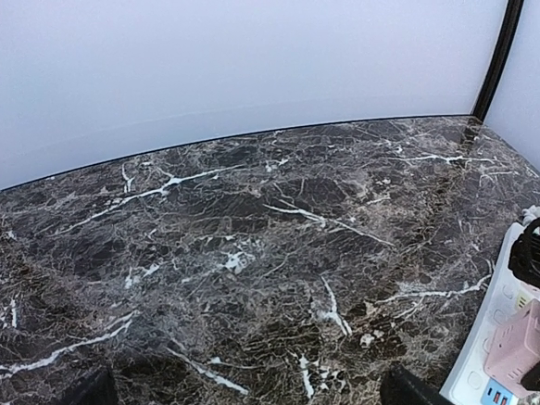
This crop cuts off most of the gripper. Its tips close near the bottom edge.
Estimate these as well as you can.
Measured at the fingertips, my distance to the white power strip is 24 centimeters.
